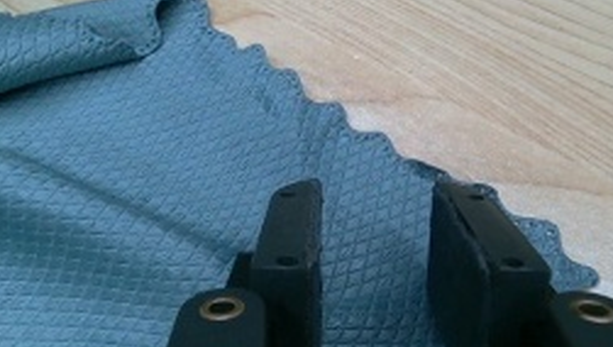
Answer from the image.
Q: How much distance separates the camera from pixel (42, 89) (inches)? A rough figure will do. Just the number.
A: 5
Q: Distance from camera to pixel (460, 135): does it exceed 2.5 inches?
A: Yes
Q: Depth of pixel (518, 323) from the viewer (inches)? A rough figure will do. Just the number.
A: 3
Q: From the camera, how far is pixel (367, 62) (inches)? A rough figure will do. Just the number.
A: 6
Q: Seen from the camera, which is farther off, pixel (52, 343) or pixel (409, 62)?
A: pixel (409, 62)
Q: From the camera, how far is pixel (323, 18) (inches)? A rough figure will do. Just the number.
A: 6
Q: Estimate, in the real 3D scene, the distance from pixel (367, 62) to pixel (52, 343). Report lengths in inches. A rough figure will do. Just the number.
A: 4
